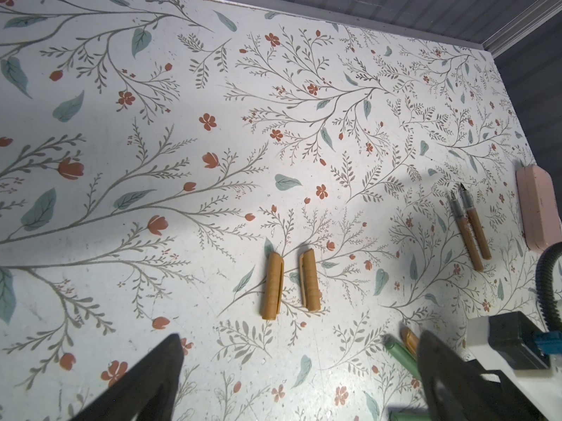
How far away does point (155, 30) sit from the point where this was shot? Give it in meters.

0.248 m.

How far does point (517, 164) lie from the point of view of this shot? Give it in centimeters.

47.1 cm.

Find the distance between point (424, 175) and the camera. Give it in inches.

13.8 in.

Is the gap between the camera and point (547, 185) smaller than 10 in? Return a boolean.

False

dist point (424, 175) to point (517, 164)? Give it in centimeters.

31.4 cm.

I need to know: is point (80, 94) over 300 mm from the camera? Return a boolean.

False

